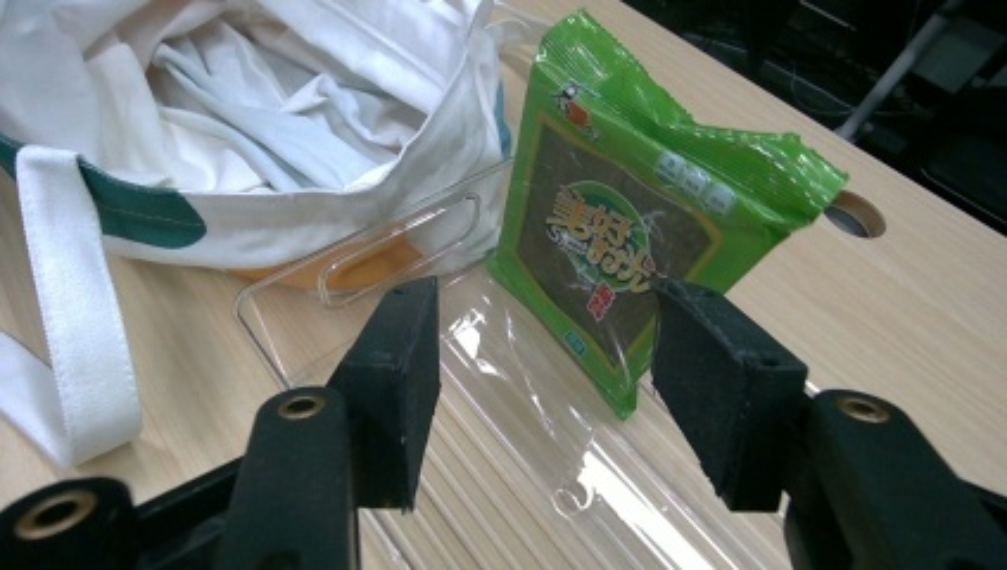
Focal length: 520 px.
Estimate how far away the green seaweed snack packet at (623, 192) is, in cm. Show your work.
True size ≈ 10.6 cm
Opposite edges: (525, 99), (726, 290)
Size in the image = sqrt((726 - 525)^2 + (290 - 99)^2) = 277 px
Distance = focal length * true size / size in the image = 520 * 10.6 / 277 = 19.9 cm
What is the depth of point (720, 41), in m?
1.709
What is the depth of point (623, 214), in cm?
20.1
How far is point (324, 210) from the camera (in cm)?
20.4
